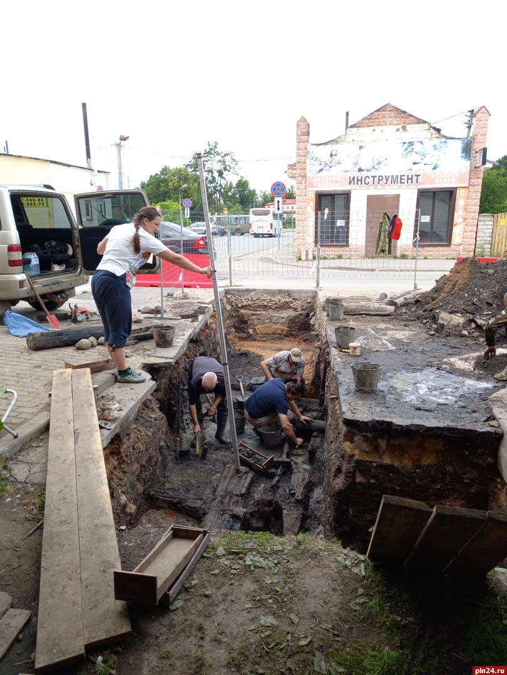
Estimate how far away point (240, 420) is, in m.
6.773
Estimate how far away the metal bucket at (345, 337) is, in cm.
603.5
